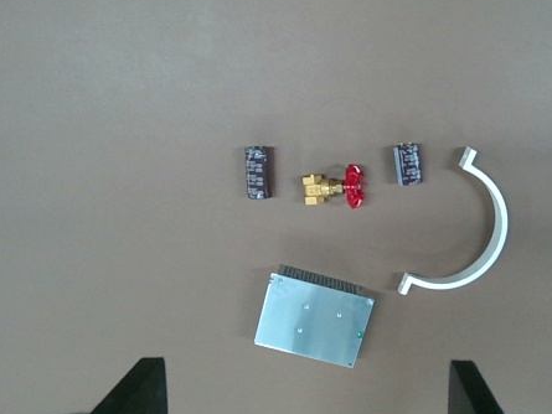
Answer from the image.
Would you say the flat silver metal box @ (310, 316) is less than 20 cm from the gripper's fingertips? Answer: nope
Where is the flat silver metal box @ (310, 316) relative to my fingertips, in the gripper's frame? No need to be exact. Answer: 2 cm left; 11 cm down; 42 cm forward
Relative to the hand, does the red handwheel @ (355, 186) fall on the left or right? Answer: right
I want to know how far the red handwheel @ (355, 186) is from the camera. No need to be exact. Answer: 56 cm
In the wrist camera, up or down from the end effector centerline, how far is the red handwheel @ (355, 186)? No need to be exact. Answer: 5 cm up
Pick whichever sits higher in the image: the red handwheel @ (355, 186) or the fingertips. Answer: the red handwheel @ (355, 186)
